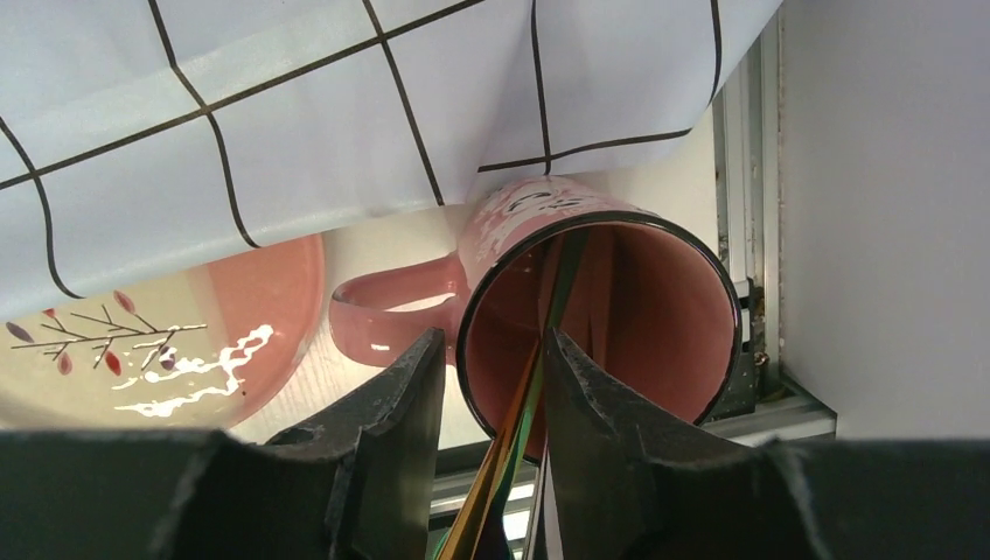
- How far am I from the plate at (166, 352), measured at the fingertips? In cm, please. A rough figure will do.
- I'd put it at 19 centimetres.
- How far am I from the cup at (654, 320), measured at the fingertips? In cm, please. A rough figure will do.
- I'd put it at 6 centimetres.
